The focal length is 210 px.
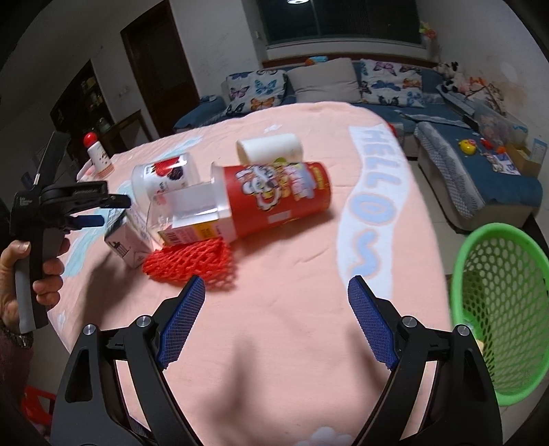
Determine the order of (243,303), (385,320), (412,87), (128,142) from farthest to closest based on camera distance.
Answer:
(128,142) > (412,87) > (243,303) > (385,320)

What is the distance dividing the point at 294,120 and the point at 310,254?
0.380 meters

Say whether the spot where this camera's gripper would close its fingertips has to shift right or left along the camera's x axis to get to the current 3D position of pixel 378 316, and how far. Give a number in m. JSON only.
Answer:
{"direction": "right", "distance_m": 0.043}

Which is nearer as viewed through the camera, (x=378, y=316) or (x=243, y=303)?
(x=378, y=316)

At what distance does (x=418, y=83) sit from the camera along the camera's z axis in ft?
4.193

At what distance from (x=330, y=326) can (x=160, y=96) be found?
9.894 ft

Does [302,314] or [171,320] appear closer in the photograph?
[171,320]

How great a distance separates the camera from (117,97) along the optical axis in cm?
199.2

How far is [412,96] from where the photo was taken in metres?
1.310

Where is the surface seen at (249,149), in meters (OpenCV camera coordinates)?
(-0.036, -0.094, 0.264)

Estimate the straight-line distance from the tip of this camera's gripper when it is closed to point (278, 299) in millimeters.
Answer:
57

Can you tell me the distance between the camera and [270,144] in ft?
0.903

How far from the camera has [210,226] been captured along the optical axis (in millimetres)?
196

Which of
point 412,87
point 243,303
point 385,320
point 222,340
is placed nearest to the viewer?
point 385,320

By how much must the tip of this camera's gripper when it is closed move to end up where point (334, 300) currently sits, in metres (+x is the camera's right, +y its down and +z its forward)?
(0.047, 0.031, 0.036)

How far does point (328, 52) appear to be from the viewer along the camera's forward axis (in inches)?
73.57

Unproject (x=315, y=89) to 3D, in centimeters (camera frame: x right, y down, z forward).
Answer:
(33.4, -115.1, 157.6)

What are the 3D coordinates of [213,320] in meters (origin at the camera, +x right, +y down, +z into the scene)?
(-0.058, 0.091, 0.170)

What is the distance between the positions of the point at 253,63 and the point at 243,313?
2281mm

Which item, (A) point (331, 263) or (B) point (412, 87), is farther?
(B) point (412, 87)

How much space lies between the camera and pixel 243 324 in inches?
6.47

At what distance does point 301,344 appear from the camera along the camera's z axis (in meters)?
0.144

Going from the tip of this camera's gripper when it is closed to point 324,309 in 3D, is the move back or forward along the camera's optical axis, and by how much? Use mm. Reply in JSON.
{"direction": "forward", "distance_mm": 32}

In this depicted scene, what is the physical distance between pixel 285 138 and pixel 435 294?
0.880 ft

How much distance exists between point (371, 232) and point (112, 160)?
1059mm

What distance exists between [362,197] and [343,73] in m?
1.821

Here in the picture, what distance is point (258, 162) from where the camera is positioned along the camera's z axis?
0.882 ft
